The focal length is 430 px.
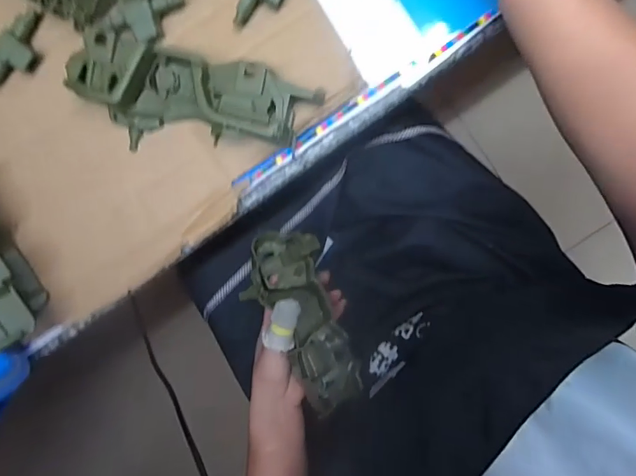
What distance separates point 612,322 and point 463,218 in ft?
0.63

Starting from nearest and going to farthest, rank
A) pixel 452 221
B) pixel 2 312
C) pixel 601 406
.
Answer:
pixel 601 406 < pixel 2 312 < pixel 452 221

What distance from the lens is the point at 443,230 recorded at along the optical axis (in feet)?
1.48

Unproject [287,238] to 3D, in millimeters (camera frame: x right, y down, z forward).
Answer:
(-31, 1, 436)

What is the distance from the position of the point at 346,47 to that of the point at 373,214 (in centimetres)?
19.4

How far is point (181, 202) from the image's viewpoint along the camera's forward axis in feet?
1.17

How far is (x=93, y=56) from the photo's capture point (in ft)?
1.04

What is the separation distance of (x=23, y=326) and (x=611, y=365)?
0.38 metres

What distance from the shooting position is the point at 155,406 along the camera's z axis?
3.358 ft

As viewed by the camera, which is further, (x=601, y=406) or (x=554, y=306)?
(x=554, y=306)

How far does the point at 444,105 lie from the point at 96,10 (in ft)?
2.77

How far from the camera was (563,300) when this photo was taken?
1.062 feet

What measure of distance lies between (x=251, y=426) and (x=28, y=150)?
0.31 metres

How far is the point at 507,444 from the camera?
241 mm

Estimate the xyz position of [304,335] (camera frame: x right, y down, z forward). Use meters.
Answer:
(-0.013, 0.095, 0.423)

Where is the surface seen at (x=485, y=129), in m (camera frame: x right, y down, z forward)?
(0.387, -0.251, 0.996)

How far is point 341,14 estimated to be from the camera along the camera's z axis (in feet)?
1.09

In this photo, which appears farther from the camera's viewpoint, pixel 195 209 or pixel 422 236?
pixel 422 236

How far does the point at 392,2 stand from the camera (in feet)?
1.08

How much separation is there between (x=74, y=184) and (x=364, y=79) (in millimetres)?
249

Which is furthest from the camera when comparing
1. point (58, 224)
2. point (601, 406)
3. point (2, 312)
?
point (58, 224)

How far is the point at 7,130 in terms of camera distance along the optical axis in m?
0.34

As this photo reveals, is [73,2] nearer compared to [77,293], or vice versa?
[73,2]
